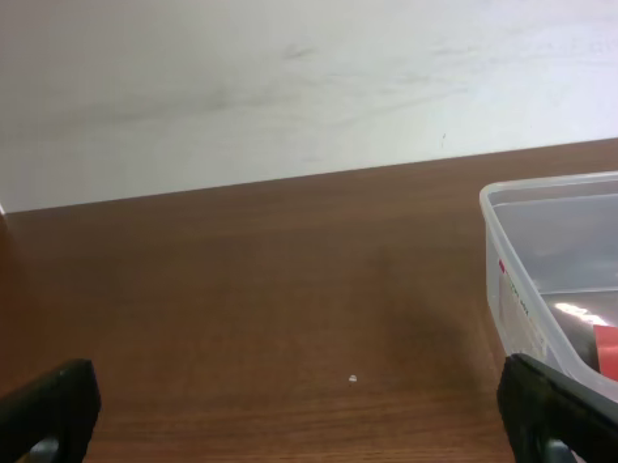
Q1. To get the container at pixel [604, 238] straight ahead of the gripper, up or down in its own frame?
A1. Move the gripper down.

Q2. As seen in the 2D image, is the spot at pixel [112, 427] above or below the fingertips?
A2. In the 2D image, the spot at pixel [112, 427] is below the fingertips.

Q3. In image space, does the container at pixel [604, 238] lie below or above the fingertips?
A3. The container at pixel [604, 238] appears above the fingertips in the image.

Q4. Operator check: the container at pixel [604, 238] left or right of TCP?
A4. Right!

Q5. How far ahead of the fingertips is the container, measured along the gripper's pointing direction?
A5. It's 8.1in.

